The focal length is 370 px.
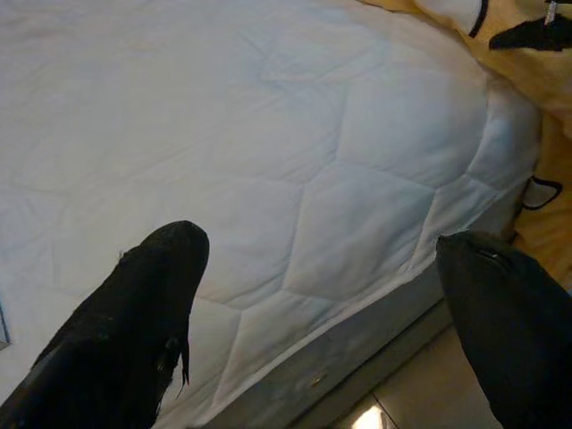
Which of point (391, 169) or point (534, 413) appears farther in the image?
point (391, 169)

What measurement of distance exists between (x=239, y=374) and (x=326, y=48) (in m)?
0.306

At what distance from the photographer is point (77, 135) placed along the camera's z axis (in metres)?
0.397

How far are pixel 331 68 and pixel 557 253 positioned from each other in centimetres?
33.5

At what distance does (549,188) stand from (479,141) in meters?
0.129

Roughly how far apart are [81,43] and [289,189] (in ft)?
1.389

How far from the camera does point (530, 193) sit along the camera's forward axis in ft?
1.280

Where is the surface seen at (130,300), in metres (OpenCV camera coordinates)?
(-0.028, 0.015, 0.065)

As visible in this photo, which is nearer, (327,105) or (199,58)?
(327,105)

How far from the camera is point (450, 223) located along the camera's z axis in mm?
326

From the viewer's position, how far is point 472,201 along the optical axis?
0.329m

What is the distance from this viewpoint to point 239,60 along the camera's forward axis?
38.3 cm

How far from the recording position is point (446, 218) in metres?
0.321

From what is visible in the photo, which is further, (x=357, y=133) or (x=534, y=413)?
(x=357, y=133)

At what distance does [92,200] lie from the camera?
1.110ft

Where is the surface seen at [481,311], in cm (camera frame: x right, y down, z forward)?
(4.2, 2.1, 7.9)

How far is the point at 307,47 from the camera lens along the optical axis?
362 millimetres

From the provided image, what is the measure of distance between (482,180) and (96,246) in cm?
34.3

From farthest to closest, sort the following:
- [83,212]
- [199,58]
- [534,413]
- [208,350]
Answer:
[199,58], [83,212], [208,350], [534,413]

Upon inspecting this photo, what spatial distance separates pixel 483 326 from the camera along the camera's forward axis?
0.255 feet

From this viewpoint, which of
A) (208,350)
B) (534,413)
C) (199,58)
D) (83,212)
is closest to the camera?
(534,413)

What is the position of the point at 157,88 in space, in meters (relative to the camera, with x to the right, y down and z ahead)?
(-0.143, -0.139, 0.399)

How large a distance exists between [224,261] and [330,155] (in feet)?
0.398
